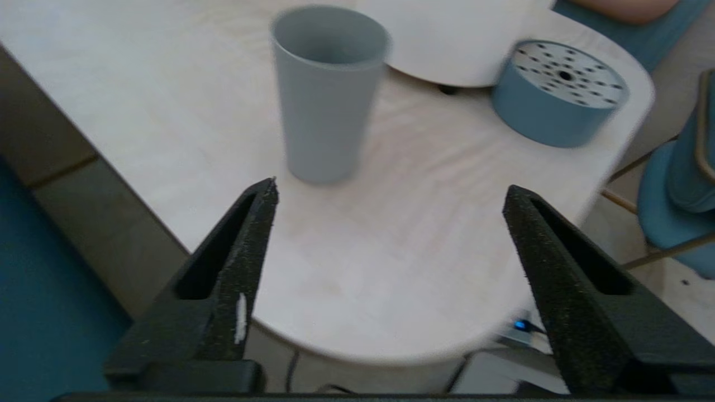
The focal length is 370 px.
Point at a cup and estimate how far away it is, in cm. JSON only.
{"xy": [328, 92], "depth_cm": 23.0}
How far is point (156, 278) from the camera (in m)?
1.035
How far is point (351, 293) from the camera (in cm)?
25.0
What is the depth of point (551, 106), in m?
0.353
